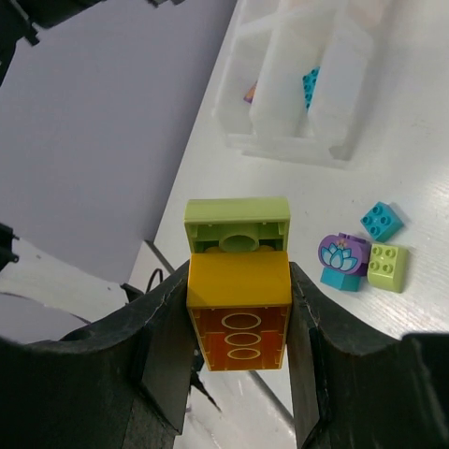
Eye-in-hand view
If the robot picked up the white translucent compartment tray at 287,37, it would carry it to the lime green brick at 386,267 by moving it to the right in the frame.
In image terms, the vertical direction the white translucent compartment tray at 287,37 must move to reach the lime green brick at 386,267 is down.
